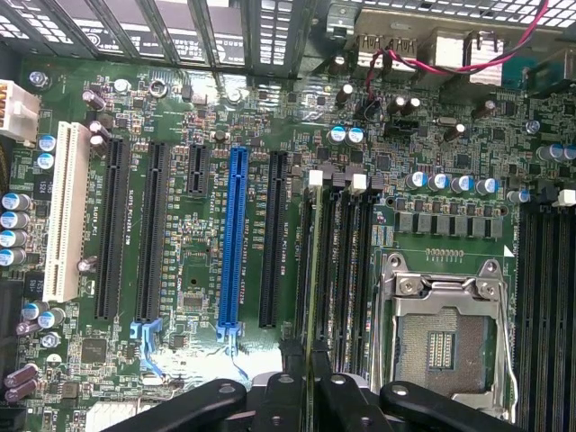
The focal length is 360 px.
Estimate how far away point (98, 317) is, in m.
0.173
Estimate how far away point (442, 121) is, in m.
0.199
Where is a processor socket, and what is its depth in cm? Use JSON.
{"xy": [445, 337], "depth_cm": 19.3}
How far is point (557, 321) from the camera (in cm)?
19.9
